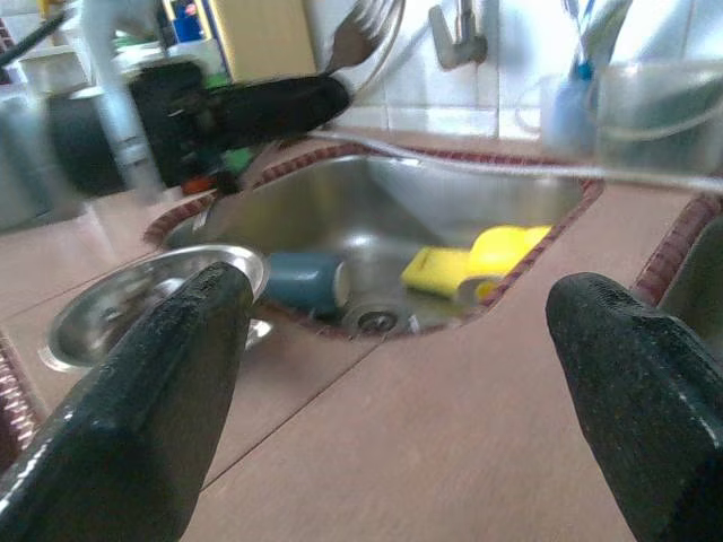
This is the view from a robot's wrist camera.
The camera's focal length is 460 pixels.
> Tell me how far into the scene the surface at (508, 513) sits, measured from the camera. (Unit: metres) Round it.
Roughly 0.17 m
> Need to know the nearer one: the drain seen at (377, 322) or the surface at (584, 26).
The surface at (584, 26)
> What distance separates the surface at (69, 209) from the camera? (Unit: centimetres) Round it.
Roughly 21 cm
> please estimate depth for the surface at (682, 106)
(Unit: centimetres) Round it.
Roughly 35 cm
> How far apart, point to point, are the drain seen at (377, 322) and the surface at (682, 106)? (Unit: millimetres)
Roughly 351 mm
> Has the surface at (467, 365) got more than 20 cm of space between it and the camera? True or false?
True
